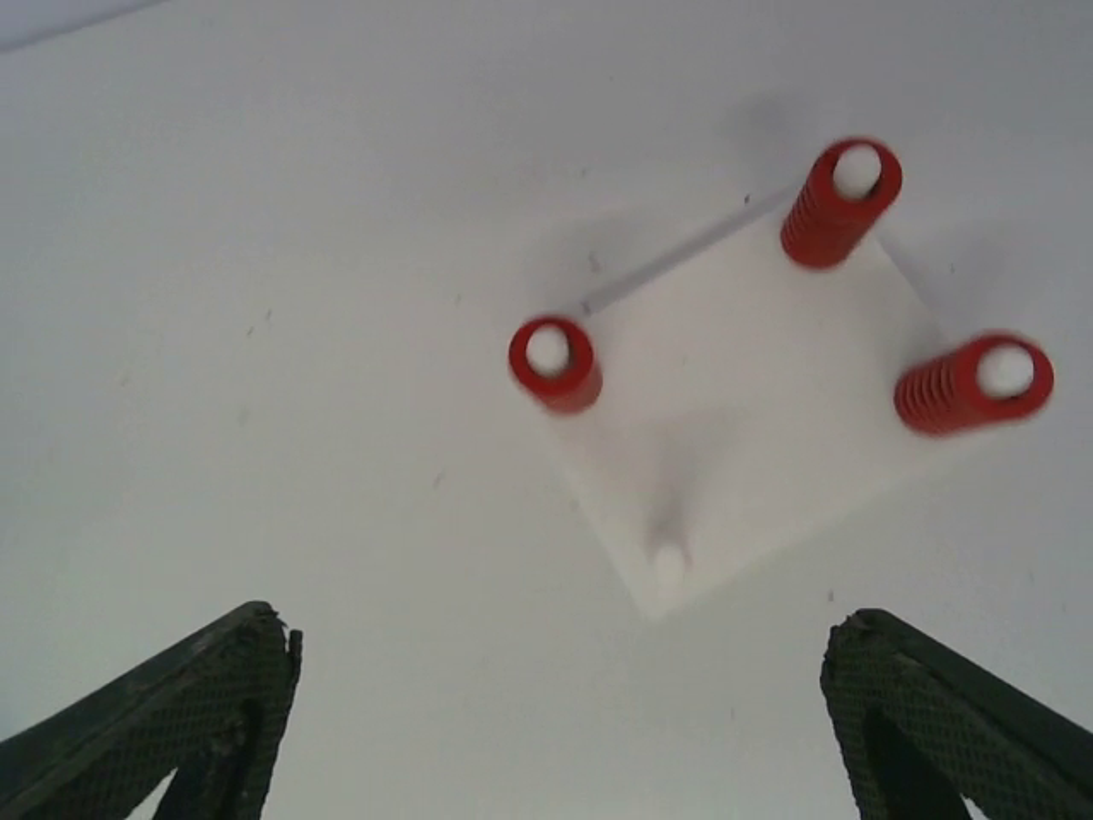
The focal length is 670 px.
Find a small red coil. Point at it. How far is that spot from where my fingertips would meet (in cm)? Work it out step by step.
Where the fingertips would meet: pixel (552, 642), depth ≈ 9.6 cm
Small red coil: pixel (825, 226), depth ≈ 24.1 cm
Forward = object depth - fingertip depth = 24.1 - 9.6 = 14.5 cm
Right of the fingertips ≈ 10.0 cm
Down from the fingertips ≈ -10.0 cm
Distance = sqrt(forward^2 + right^2 + down^2) = sqrt(14.5^2 + 10.0^2 + (-10.0)^2) = 20.3 cm
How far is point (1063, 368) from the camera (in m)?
0.271
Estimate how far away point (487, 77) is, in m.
0.327
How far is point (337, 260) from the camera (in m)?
0.321
